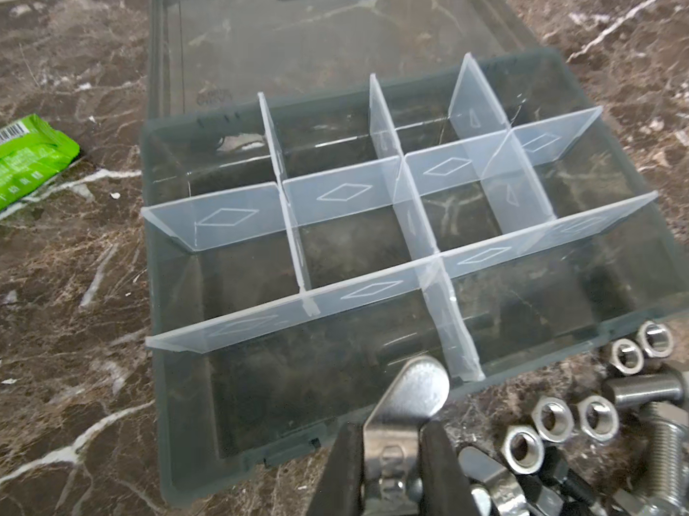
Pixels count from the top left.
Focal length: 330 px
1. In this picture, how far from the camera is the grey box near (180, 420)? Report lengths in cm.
approx. 17.5 cm
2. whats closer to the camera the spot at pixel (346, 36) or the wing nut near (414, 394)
the wing nut near (414, 394)
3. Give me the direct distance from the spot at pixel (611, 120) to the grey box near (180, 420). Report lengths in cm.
approx. 38.1 cm
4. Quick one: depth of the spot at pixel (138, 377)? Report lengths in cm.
approx. 21.9 cm
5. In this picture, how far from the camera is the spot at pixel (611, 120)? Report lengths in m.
approx. 0.262 m
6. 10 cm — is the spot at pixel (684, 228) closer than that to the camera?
no
